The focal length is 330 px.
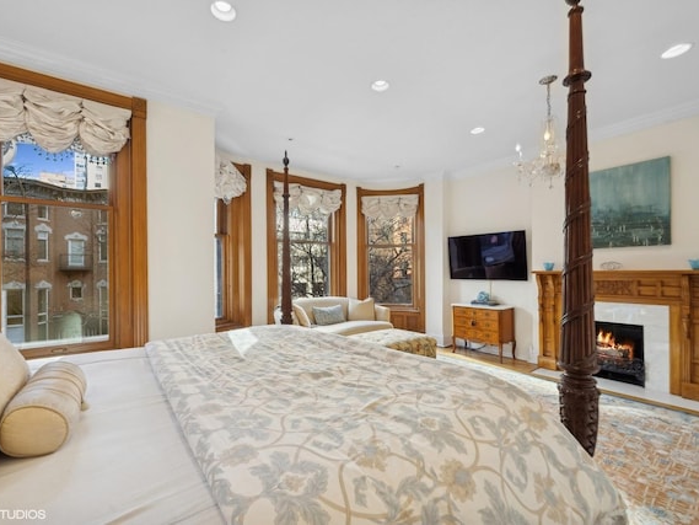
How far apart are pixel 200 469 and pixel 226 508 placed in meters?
0.19

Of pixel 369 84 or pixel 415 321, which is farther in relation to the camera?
pixel 415 321

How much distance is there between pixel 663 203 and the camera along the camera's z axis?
3.35 m

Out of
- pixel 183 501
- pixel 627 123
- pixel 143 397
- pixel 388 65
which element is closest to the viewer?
pixel 183 501

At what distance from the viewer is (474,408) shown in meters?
1.02

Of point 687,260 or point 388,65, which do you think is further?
point 687,260

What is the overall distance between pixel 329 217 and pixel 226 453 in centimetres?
487

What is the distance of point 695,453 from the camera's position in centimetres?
224

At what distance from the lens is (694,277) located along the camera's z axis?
10.1 ft

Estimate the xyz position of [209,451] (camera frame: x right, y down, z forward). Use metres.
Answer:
(-0.33, 0.45, 0.77)

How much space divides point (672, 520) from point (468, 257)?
363 cm

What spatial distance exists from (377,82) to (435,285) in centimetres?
341

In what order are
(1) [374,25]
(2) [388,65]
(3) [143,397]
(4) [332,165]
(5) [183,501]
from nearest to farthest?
(5) [183,501] → (3) [143,397] → (1) [374,25] → (2) [388,65] → (4) [332,165]

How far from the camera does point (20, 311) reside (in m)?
2.39

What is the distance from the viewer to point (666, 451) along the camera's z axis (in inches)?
88.8

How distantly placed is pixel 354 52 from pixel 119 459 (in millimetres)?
2545

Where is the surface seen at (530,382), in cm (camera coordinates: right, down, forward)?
(192, 129, 360)

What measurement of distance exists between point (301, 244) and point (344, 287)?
3.30 feet

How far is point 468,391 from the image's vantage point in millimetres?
1127

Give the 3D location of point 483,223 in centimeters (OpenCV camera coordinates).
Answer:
(200, -59, 501)

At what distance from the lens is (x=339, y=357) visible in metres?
1.58

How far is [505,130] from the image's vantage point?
3.76 m

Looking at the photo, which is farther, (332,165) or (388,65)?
(332,165)
